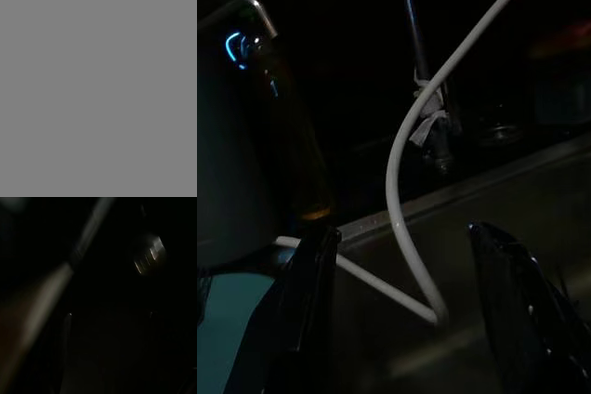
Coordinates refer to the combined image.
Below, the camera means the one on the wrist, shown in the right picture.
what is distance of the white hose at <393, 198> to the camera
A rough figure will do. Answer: around 33 cm
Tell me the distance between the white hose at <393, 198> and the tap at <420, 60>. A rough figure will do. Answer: around 25 cm
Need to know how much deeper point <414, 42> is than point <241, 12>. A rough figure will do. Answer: around 17 cm
